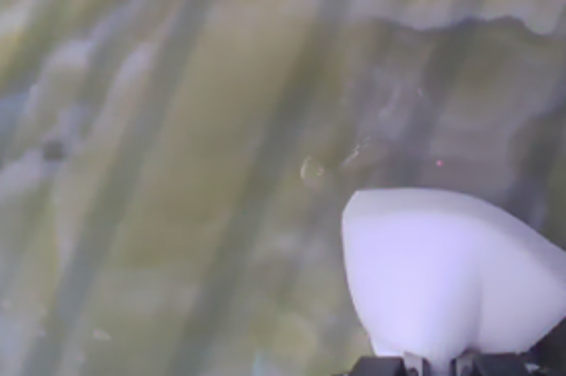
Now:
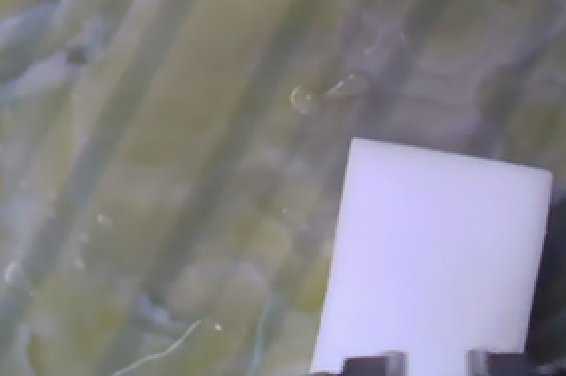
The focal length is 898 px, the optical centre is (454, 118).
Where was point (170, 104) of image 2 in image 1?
[166, 196]
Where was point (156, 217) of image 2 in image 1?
[161, 327]
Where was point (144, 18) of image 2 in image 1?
[127, 102]
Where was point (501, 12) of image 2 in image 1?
[528, 55]
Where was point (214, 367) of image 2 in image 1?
out of view
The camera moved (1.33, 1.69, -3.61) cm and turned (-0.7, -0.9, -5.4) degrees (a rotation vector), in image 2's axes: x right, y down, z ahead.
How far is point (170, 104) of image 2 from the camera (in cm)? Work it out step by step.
In image 1: (166, 196)
Lens distortion: small
With the camera's turn undone = (166, 196) rotated by (0.7, 0.9, 5.4) degrees = (176, 158)
Parallax in y = 158 - 104 = 54 px
Pixels from centre = 158 - 118 = 40 px
Depth = (focal length × move down - pixels from centre × move ahead) / parallax = (898 × 1.69 - 40 × (-3.61)) / 54 = (1517.62 - (-144.4)) / 54 = 1662.02 / 54 = 30.8 cm
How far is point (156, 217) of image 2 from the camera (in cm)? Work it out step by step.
In image 1: (161, 327)
Lens distortion: small
With the camera's turn undone = (161, 327) rotated by (0.7, 0.9, 5.4) degrees = (160, 287)
Parallax in y = 287 - 217 = 70 px
Pixels from centre = 287 - 118 = 169 px
Depth = (focal length × move down - pixels from centre × move ahead) / parallax = (898 × 1.69 - 169 × (-3.61)) / 70 = (1517.62 - (-610.09)) / 70 = 2127.71 / 70 = 30.4 cm
